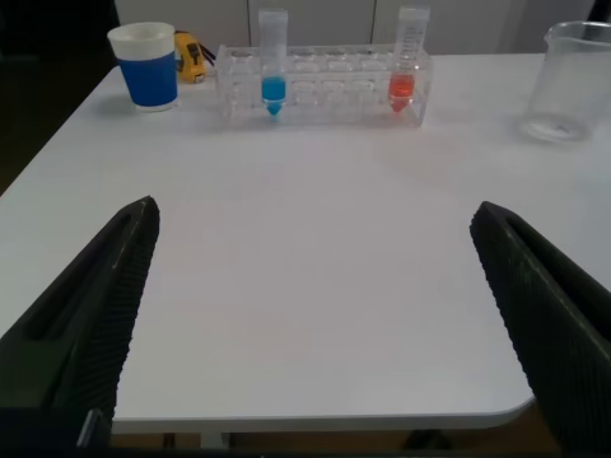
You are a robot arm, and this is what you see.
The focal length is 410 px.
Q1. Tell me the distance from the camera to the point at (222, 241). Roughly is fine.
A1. 33 cm.

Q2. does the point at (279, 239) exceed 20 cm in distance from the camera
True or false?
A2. True.

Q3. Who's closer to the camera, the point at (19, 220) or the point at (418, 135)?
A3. The point at (19, 220).

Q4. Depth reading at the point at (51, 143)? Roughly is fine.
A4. 45 cm.

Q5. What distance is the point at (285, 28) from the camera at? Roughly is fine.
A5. 44 cm.

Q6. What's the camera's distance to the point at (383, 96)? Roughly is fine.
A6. 48 cm.

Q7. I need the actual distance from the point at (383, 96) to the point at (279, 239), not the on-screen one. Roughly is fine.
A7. 24 cm.

